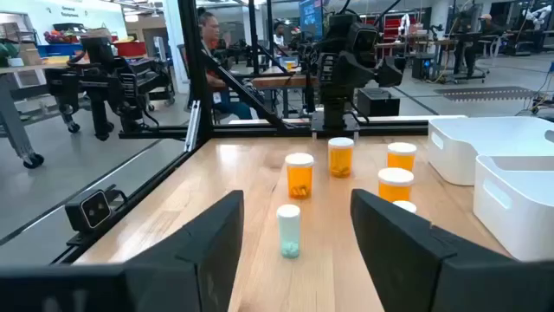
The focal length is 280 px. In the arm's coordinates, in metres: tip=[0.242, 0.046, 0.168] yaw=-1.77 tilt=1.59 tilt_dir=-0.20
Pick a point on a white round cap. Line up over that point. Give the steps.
White round cap: at (396, 177)
Spot straight below the gripper: below the picture
Error right in the picture ≈ 0.147 m
Error up in the picture ≈ 0.256 m
Picture right, in the arm's axes = (cos(yaw), sin(yaw)) = (cos(-1.77), sin(-1.77)) = (-0.198, -0.980)
Picture up, in the arm's axes = (-sin(yaw), cos(yaw)) = (0.980, -0.198)
Move = error right × picture right + error up × picture up = 0.147 × (-0.198, -0.980) + 0.256 × (0.980, -0.198) = (0.222, -0.195) m
Goal = tip + move = (0.242, 0.046) + (0.222, -0.195) = (0.464, -0.149) m
Length of the move = √(0.222² + (-0.195)²) = 0.295 m
Already lined up (within 0.02 m)? 0.295 ≥ 0.02, so no
